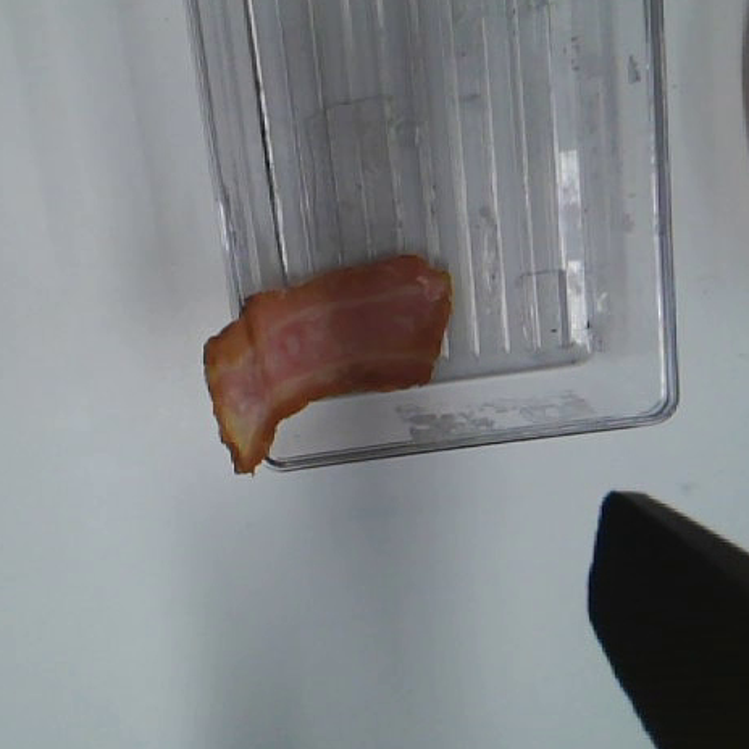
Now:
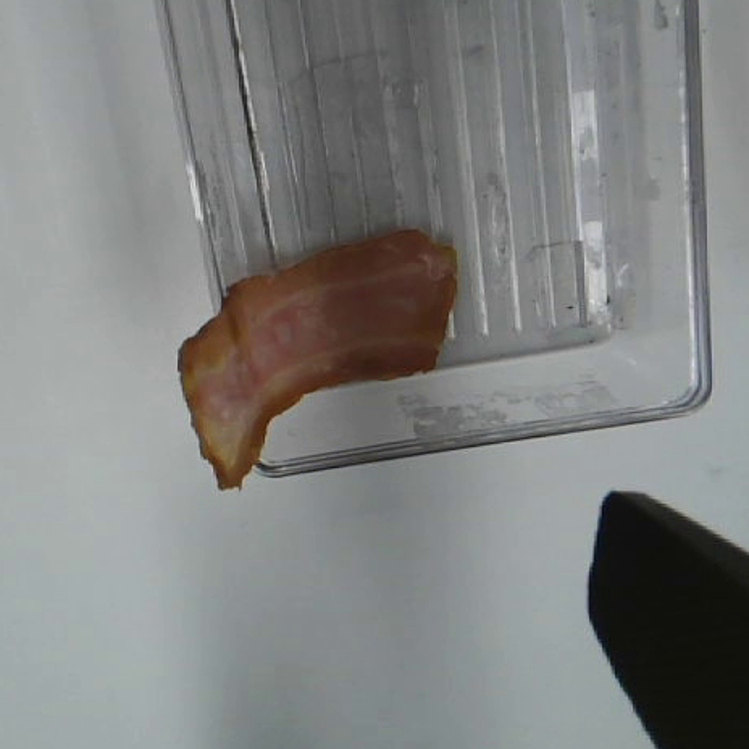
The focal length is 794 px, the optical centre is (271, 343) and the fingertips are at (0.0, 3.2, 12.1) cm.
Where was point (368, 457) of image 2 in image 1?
[369, 455]
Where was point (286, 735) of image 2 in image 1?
[278, 736]
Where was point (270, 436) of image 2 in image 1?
[278, 436]
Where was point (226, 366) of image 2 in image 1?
[244, 365]
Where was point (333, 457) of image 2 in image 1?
[336, 455]
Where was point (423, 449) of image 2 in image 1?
[419, 449]
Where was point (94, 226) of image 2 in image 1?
[125, 242]
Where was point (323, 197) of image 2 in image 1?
[332, 224]
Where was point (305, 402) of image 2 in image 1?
[310, 409]
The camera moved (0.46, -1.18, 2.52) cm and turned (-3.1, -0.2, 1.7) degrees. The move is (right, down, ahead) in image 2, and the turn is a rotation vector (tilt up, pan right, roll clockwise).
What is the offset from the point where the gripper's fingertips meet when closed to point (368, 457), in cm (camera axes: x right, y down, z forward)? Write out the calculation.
In image 1: (369, 455)
Lens distortion: small
Corrected for the turn = (369, 455) rotated by (3.1, 0.2, -1.7) degrees = (374, 409)
Disparity in y = 409 - 457 = -48 px
Pixels from centre = 409 - 343 = 66 px
Depth = (focal length * move down - pixels from centre * move ahead) / disparity = (794 * (-1.18) - 66 * 2.52) / (-48) = (-936.92 - 166.32) / (-48) = -1103.24 / (-48) = 23.0 cm
Right of the camera = (x - centre x) * depth / focal length = (368 - 271) * 23.0 / 794 = 2.8 cm
Down from the camera = (y - centre y) * depth / focal length = (457 - 343) * 23.0 / 794 = 3.3 cm
From the fingertips = (right, down, depth) - fingertips = (2.8, 3.3, 23.0) - (0.0, 3.2, 12.1) = (2.8, 0.1, 10.9) cm
Between the fingers? no
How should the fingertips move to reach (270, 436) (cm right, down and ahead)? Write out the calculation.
In image 1: (278, 436)
Lens distortion: small
Corrected for the turn = (278, 436) rotated by (3.1, 0.2, -1.7) degrees = (283, 392)
Disparity in y = 392 - 436 = -44 px
Pixels from centre = 392 - 343 = 49 px
Depth = (focal length * move down - pixels from centre * move ahead) / disparity = (794 * (-1.18) - 49 * 2.52) / (-44) = (-936.92 - 123.48) / (-44) = -1060.4 / (-44) = 24.1 cm
Right of the camera = (x - centre x) * depth / focal length = (270 - 271) * 24.1 / 794 = 0.0 cm
Down from the camera = (y - centre y) * depth / focal length = (436 - 343) * 24.1 / 794 = 2.8 cm
From the fingertips = (right, down, depth) - fingertips = (0.0, 2.8, 24.1) - (0.0, 3.2, 12.1) = (0.0, -0.4, 12.0) cm
Between the fingers? no
